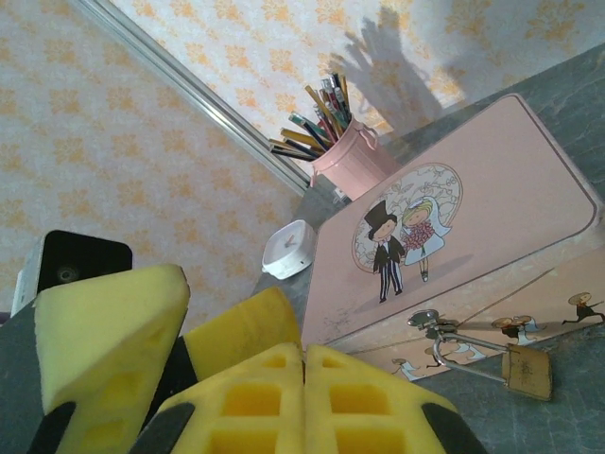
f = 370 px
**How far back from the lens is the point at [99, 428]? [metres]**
~0.092 metres

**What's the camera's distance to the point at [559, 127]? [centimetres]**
~36.9 centimetres

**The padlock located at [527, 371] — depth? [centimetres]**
~24.0 centimetres

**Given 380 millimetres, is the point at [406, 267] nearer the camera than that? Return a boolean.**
true

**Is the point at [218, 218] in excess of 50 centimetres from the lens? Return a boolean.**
true

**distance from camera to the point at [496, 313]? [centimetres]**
~24.4 centimetres

